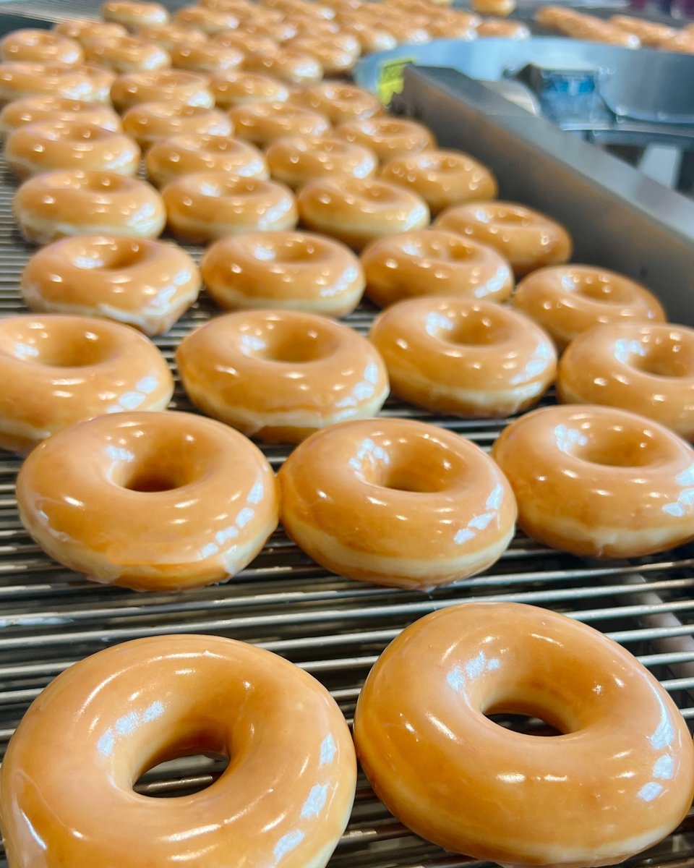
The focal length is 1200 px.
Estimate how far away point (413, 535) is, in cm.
41.6
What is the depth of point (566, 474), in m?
0.447
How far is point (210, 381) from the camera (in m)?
0.486
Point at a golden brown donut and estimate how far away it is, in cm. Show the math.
Position in the image: (148, 500)
Edges: (16, 494), (277, 508)
Size in the image = sqrt((277 - 16)**2 + (508 - 494)**2) = 261 px
Actual size ~ 9.0 cm
Distance = focal length * actual size / size in the image = 1200 * 9.0 / 261 = 41.4 cm
